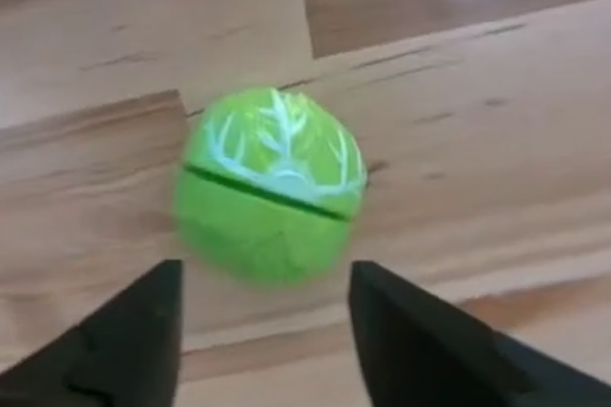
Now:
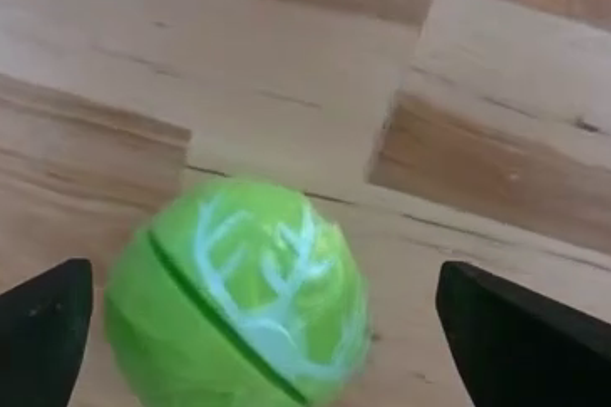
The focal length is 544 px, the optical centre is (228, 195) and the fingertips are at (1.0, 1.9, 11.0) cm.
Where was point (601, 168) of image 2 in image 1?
out of view
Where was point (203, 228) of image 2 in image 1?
[213, 139]
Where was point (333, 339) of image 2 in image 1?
[333, 164]
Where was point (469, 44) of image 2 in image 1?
out of view
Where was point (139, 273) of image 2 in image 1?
[187, 187]
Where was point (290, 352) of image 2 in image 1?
[306, 185]
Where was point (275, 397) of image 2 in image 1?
[315, 222]
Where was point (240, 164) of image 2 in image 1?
[222, 94]
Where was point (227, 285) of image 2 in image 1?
[244, 163]
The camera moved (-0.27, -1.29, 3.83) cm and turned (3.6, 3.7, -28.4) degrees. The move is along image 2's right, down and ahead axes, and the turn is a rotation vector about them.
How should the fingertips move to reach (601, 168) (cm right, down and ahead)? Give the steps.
Match in image 1: out of view, so can't triangulate
Estimated depth ≈ 12.0 cm
Right of the camera = (x - centre x) * depth / focal length = (601 - 228) * 12.0 / 544 = 8.2 cm
Down from the camera = (y - centre y) * depth / focal length = (168 - 195) * 12.0 / 544 = -0.6 cm
From the fingertips = (right, down, depth) - fingertips = (8.2, -0.6, 12.0) - (1.0, 1.9, 11.0) = (7.2, -2.5, 1.0) cm
Would closing now pinch that exact spot? no
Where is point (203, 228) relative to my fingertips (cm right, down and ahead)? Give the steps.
Match in image 1: (213, 139)
Lens distortion: small
Without the rotation = (213, 139) rotated by (-3.6, -3.7, 28.4) degrees = (199, 163)
Parallax in y = 163 - 228 = -65 px
Pixels from centre = 163 - 195 = -32 px
Depth = (focal length * move down - pixels from centre * move ahead) / parallax = (544 * (-1.29) - (-32) * 3.83) / (-65) = (-701.76 - (-122.56)) / (-65) = -579.2 / (-65) = 8.9 cm
Right of the camera = (x - centre x) * depth / focal length = (203 - 228) * 8.9 / 544 = -0.4 cm
Down from the camera = (y - centre y) * depth / focal length = (228 - 195) * 8.9 / 544 = 0.5 cm
From the fingertips = (right, down, depth) - fingertips = (-0.4, 0.5, 8.9) - (1.0, 1.9, 11.0) = (-1.4, -1.4, -2.1) cm
Would closing now pinch that exact spot? no
